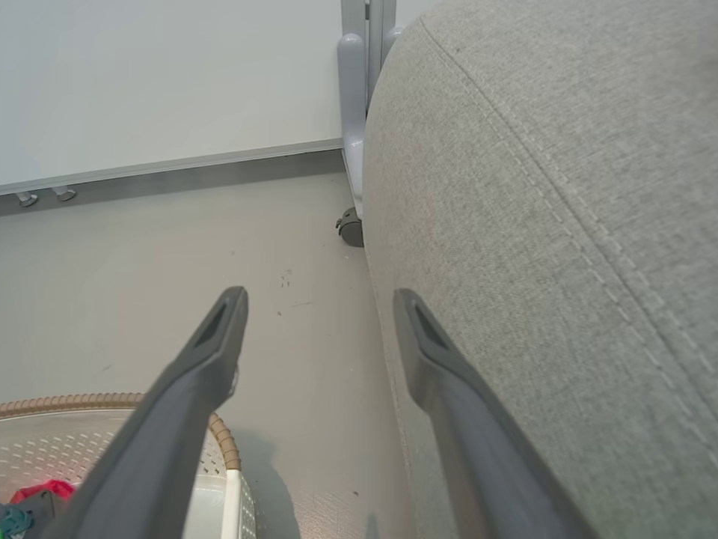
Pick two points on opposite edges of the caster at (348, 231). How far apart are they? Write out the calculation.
Actual span ≈ 5.9 cm
Edges: (347, 209), (350, 246)
Span in pixels = √((350 − 347)² + (246 − 209)²) = 37 px
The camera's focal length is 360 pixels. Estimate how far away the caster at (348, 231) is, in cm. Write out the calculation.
Depth = focal length × actual span ÷ span in pixels = 360 × 5.9 ÷ 37 = 57.4 cm
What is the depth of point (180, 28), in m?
0.52
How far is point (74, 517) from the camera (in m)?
0.05
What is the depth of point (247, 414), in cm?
45.2
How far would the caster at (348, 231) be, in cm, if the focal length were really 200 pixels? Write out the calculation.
Depth = focal length × actual span ÷ span in pixels = 200 × 5.9 ÷ 37 = 31.9 cm
